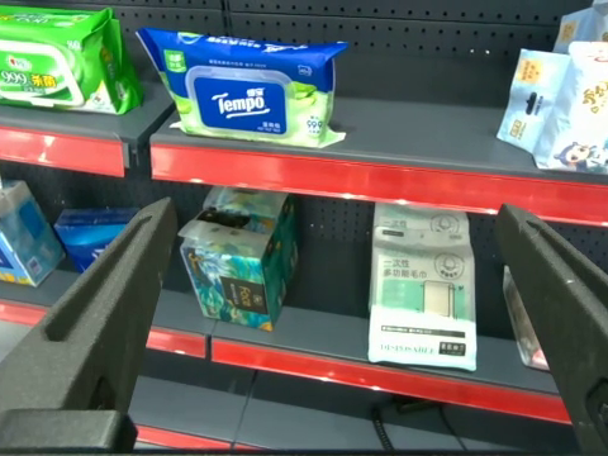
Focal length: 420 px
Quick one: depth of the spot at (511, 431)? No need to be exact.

That's 37 inches.

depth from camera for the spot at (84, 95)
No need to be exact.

The depth is 19 inches.

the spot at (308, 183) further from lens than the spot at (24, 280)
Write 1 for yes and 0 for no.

0

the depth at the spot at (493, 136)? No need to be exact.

That's 18 inches.

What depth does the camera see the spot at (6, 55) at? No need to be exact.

Maybe 18 inches.

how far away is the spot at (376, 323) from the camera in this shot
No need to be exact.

Looks like 27 inches.

